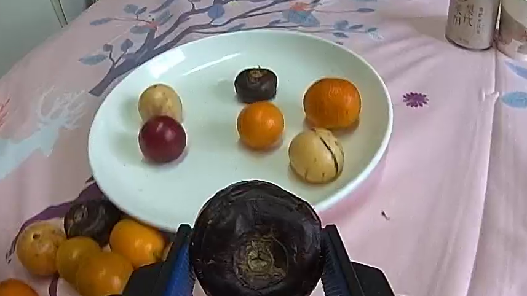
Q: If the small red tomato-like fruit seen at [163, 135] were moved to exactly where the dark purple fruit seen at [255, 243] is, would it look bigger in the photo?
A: Yes.
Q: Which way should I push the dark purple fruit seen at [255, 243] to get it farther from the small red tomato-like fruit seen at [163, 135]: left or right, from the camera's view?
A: Right.
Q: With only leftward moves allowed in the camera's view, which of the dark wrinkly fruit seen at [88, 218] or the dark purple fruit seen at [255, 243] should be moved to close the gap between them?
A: The dark purple fruit.
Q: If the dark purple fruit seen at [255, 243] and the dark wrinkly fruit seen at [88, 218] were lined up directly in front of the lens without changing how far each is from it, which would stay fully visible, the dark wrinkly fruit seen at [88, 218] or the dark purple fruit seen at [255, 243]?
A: The dark purple fruit.
